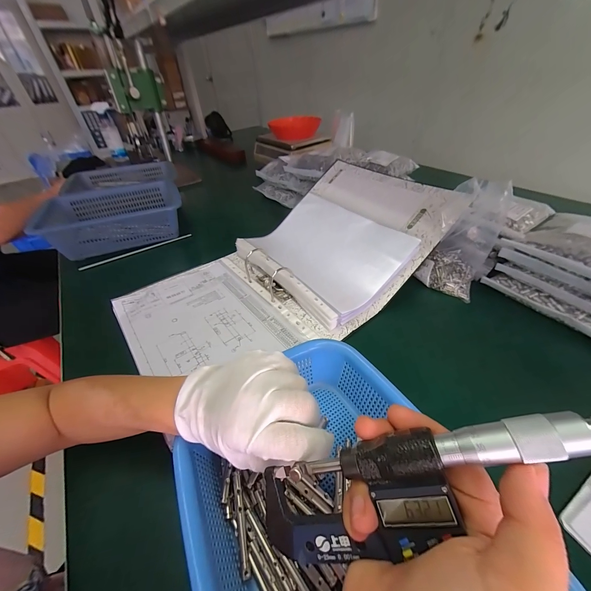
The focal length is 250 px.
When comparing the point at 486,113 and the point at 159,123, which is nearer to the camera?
the point at 159,123

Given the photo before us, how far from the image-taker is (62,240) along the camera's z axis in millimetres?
530

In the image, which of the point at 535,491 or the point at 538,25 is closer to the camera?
the point at 535,491

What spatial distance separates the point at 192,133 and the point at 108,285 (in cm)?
103.5

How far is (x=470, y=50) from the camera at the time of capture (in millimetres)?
1151

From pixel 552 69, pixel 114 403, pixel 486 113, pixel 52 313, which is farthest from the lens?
pixel 486 113

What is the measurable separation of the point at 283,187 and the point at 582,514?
32.08 inches

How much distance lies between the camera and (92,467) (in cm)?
28.5

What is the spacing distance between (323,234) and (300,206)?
0.332ft

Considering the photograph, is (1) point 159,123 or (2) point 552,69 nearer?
(1) point 159,123

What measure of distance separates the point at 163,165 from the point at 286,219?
51.4cm

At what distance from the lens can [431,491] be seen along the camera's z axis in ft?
0.397

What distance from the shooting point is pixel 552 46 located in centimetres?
107.8

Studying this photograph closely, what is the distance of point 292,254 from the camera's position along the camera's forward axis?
0.565 metres

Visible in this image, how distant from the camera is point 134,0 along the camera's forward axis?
2.132 feet

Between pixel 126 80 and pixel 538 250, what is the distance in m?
1.128

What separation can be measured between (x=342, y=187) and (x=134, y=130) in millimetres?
871

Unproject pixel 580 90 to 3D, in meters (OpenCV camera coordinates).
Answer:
(1.317, -0.948, 1.161)

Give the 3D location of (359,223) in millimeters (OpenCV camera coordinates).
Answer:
(134, -149, 523)

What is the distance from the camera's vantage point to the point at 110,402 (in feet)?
0.792

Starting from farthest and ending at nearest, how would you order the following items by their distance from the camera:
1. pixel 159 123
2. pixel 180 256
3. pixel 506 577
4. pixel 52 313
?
pixel 159 123 > pixel 52 313 > pixel 180 256 > pixel 506 577

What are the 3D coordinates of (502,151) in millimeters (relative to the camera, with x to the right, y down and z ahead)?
(1247, -868, 1511)

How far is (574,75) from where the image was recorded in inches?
44.84
